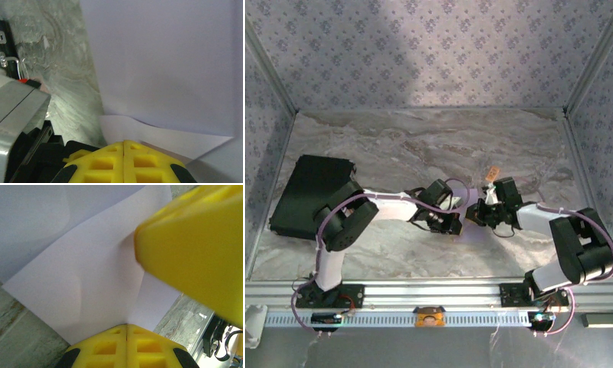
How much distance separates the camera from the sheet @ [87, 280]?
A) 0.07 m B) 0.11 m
A
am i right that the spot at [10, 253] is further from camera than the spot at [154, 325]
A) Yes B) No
B
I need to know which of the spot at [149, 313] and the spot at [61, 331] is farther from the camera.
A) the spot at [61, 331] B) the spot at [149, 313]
B
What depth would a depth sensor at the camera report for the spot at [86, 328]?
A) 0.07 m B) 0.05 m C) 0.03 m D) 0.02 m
A
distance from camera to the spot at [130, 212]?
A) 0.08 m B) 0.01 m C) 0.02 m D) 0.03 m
A
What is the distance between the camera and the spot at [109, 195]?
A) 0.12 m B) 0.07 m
B
